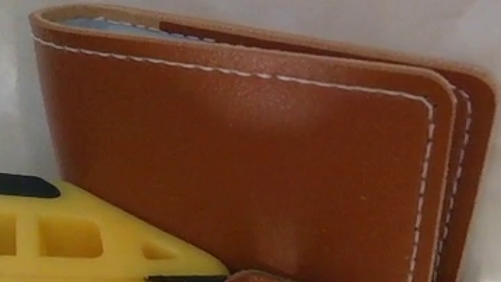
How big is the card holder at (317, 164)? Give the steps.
Physical size ≈ 7.6 cm
Edges: (46, 114), (473, 203)
Size in pixels = √((473 − 46)² + (203 − 114)²) = 436 px
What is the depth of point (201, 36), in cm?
9.4
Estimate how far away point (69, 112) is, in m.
0.096
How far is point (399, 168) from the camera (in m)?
0.078
